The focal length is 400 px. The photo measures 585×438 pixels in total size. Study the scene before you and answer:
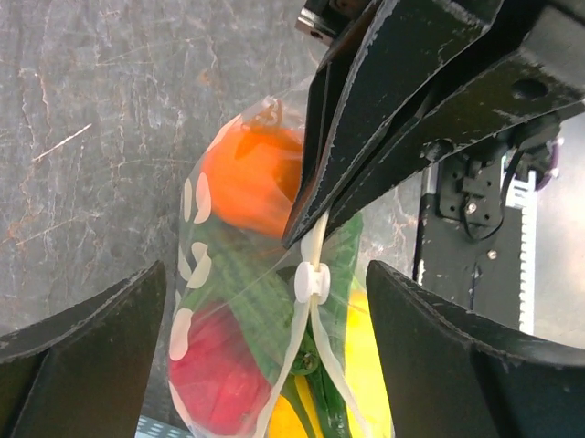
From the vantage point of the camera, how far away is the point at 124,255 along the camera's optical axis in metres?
0.380

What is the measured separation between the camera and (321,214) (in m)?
0.157

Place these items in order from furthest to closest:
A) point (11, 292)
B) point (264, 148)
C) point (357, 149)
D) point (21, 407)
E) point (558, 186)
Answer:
point (558, 186) > point (11, 292) > point (264, 148) > point (357, 149) > point (21, 407)

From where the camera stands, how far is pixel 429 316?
0.093m

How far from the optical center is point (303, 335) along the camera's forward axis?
15.8 cm

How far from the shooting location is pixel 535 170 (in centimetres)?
47.9

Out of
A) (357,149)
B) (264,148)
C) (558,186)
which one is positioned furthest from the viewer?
(558,186)

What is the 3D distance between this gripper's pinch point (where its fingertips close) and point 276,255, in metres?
0.037

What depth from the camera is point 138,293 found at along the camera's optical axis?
0.114 m

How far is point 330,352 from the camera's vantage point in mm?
160

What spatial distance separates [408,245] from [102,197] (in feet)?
1.059

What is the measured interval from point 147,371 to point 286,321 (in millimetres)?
63

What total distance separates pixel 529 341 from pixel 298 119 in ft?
0.560

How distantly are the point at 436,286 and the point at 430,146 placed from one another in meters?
0.328

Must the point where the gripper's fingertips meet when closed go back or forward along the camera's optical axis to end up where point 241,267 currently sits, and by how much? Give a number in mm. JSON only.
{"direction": "forward", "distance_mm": 47}

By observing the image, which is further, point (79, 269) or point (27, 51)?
point (27, 51)

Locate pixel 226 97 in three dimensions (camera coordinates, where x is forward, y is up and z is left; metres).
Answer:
(0.444, 0.138, 0.075)

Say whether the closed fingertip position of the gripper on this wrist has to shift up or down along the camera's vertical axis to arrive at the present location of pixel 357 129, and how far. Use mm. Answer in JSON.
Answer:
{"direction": "up", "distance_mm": 47}

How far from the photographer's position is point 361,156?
134mm

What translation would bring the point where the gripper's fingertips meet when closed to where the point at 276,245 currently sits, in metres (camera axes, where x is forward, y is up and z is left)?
(0.041, 0.006, -0.002)

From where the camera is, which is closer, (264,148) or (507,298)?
(264,148)

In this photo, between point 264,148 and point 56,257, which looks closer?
point 264,148

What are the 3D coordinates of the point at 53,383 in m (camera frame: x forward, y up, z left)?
(0.068, -0.030, 0.043)

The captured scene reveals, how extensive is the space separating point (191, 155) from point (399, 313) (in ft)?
1.147

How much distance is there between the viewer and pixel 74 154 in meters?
0.400

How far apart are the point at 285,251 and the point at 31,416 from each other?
0.425 feet

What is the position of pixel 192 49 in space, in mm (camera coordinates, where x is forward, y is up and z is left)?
(455, 198, 117)
